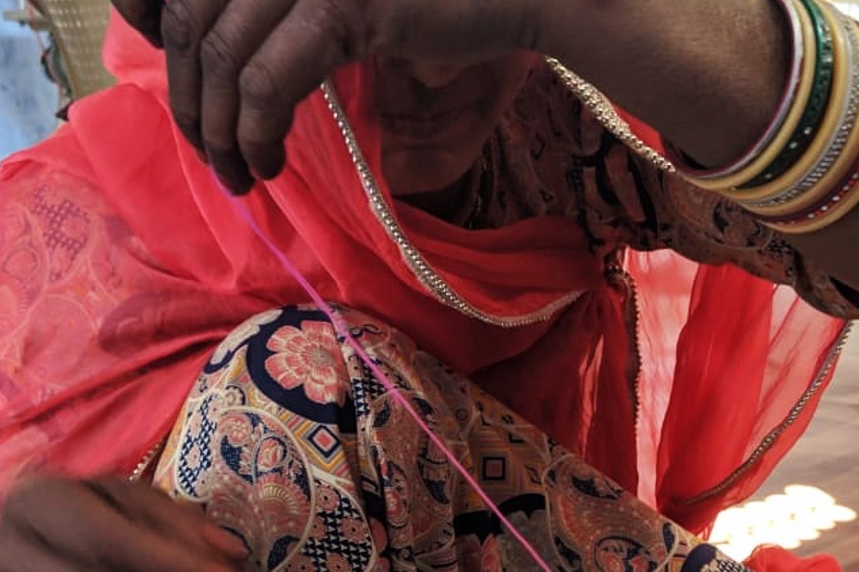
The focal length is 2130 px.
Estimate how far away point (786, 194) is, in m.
0.766
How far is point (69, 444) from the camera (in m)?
0.842
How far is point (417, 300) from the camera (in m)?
0.860
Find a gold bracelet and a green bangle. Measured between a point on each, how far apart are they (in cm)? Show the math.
Gold bracelet: pixel (790, 110), depth ≈ 74.2 cm
Green bangle: pixel (815, 96), depth ≈ 74.2 cm
Difference across the image ≈ 1.0 cm
Depth difference = 74.2 - 74.2 = 0.0 cm
Total distance = √(difference across the image² + depth difference²) = √(1.0² + 0.0²) = 1.0 cm
